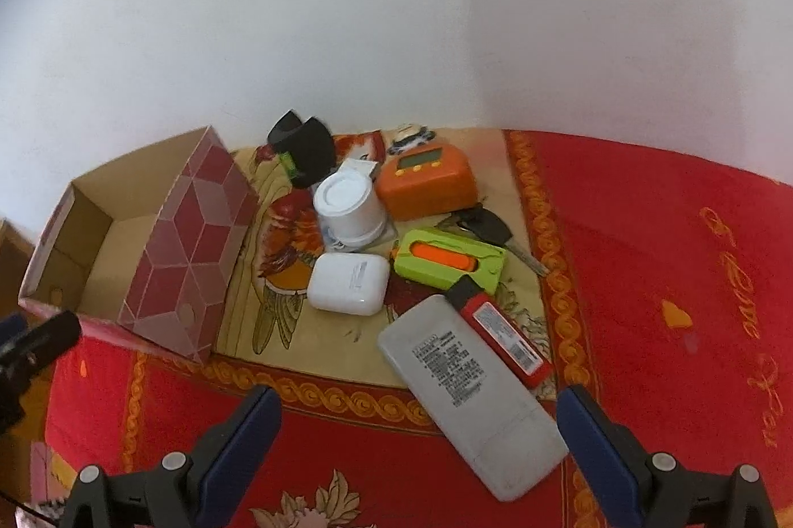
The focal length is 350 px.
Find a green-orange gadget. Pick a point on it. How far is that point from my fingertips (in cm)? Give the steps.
Where the fingertips would meet: at (420, 384), depth ≈ 12.9 cm
Green-orange gadget: at (449, 262), depth ≈ 24.5 cm
Forward = object depth - fingertip depth = 24.5 - 12.9 = 11.6 cm
Right of the fingertips ≈ 2.1 cm
Down from the fingertips ≈ -5.4 cm
Distance = sqrt(forward^2 + right^2 + down^2) = sqrt(11.6^2 + 2.1^2 + (-5.4)^2) = 13.0 cm
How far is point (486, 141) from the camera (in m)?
0.303
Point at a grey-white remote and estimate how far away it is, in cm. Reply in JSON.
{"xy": [466, 396], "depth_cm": 21.1}
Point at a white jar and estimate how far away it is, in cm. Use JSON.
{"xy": [347, 207], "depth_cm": 23.4}
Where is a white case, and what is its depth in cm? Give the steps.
Location: (350, 283)
Opposite edges: (344, 313), (352, 253)
Apparent size = sqrt((352 - 344)^2 + (313 - 253)^2) = 61 px
Physical size ≈ 4.4 cm
Depth = focal length * physical size / apparent size = 350 * 4.4 / 61 = 25.2 cm
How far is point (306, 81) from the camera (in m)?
0.275
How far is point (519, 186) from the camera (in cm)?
28.1
